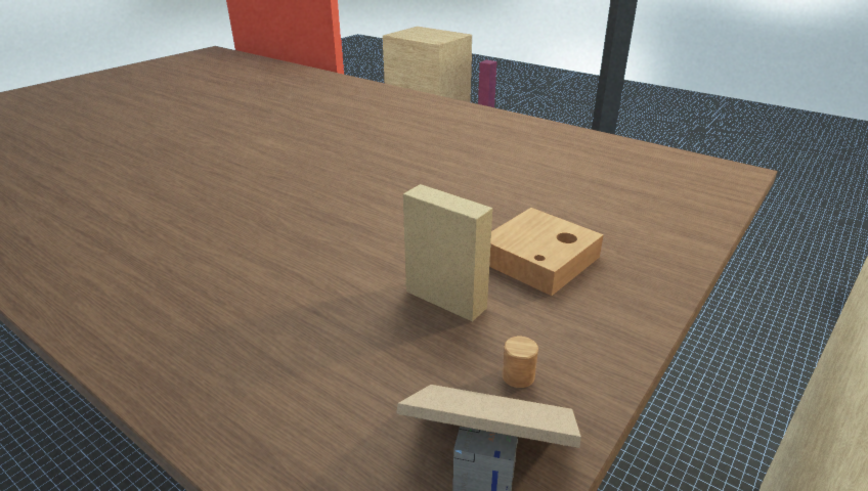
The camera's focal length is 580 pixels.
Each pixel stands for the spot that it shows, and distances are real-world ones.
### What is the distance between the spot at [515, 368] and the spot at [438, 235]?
20.4 centimetres

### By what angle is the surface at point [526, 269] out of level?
90 deg

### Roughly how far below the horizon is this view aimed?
32 deg

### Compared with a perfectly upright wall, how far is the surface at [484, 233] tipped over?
0 deg

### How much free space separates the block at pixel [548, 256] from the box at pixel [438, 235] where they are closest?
8.9 centimetres

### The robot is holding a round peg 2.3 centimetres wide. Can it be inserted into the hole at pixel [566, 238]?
yes

